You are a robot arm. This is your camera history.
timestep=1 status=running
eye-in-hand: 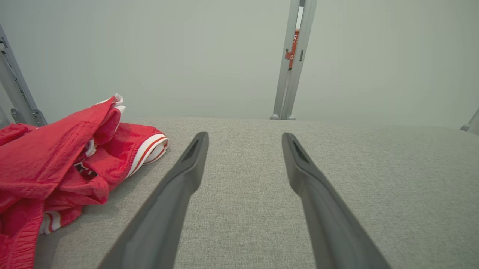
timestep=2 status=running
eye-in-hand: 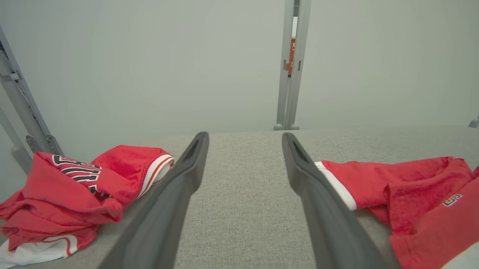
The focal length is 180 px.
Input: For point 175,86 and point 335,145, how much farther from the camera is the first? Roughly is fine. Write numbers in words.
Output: thirty centimetres
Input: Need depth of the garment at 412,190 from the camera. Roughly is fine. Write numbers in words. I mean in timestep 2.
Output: twenty-one centimetres
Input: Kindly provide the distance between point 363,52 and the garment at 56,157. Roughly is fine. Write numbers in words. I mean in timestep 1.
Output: eighty-five centimetres
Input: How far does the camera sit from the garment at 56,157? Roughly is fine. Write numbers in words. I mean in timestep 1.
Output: seventeen centimetres
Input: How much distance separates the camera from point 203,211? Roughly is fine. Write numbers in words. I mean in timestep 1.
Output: twenty-two centimetres
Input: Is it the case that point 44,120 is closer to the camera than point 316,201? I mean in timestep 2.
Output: no
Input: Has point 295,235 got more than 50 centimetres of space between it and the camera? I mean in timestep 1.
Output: no
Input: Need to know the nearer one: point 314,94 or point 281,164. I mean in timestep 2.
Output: point 281,164
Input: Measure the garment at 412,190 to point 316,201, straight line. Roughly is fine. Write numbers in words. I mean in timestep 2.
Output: twenty-three centimetres
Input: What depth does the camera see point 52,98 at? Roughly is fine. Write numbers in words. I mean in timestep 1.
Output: sixty-nine centimetres
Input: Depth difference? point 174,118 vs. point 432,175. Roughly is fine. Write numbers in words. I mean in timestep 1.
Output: thirteen centimetres
